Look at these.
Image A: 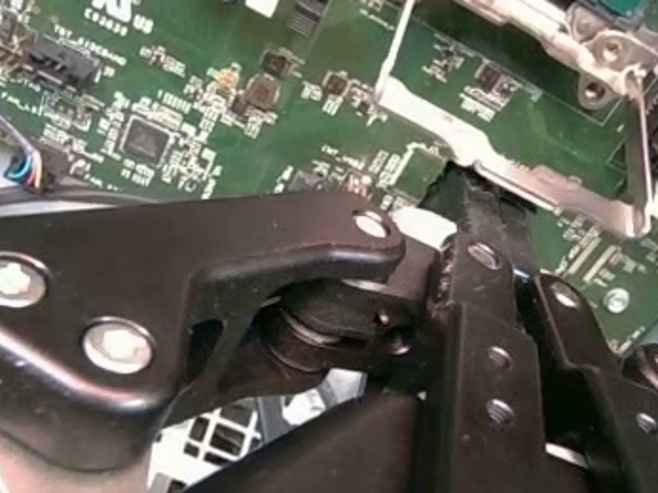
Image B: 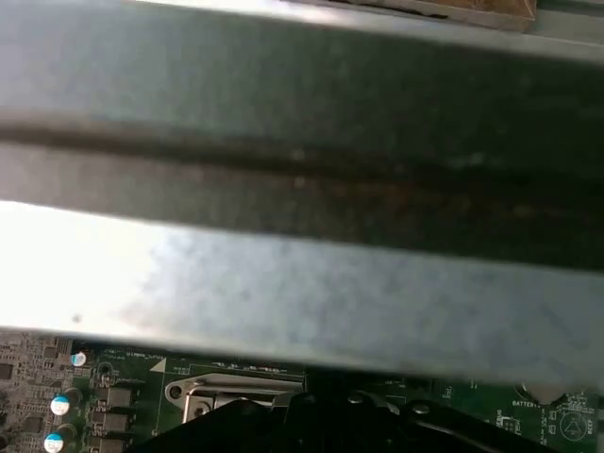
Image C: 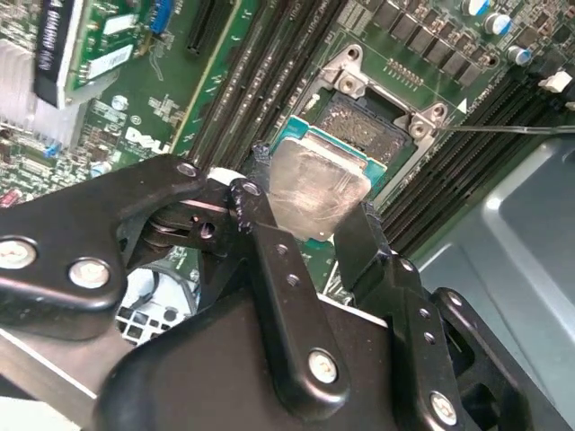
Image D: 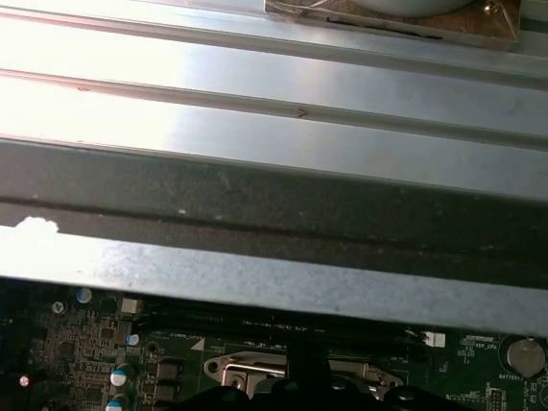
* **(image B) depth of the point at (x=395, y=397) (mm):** 164
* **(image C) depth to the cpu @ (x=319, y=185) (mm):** 144
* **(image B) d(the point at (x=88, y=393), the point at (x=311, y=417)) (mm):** 115
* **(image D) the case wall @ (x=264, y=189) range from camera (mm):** 51
